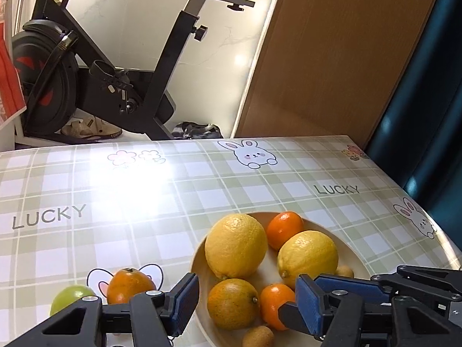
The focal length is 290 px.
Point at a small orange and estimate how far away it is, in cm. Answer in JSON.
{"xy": [274, 295], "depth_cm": 23.3}
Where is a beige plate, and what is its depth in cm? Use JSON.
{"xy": [291, 344], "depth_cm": 23.8}
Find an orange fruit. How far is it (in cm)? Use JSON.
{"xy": [127, 282], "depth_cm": 20.2}
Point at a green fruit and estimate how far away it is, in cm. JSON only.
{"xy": [71, 293], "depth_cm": 18.0}
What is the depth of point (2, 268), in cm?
20.4
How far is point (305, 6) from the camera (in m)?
0.46
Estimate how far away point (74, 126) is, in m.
1.10
